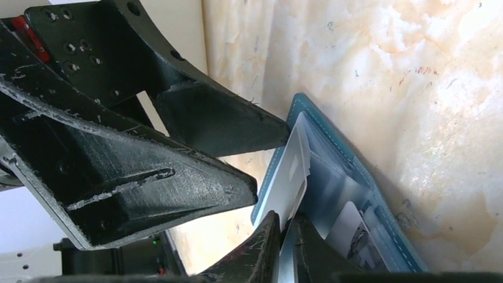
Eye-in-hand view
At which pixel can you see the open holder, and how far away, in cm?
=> 344,178, 14 centimeters
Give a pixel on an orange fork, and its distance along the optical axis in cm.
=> not in frame
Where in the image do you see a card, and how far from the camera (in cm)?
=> 299,198, 15 centimeters
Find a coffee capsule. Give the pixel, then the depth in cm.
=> not visible
